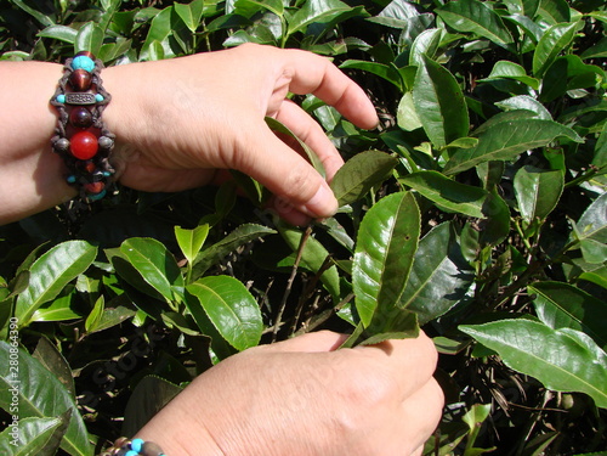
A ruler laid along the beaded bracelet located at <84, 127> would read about 3.0 in.
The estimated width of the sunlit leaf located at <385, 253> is 1.1 in.
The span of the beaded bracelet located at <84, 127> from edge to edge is 1.0 in.
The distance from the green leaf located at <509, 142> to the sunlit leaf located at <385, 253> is 3.4 in.
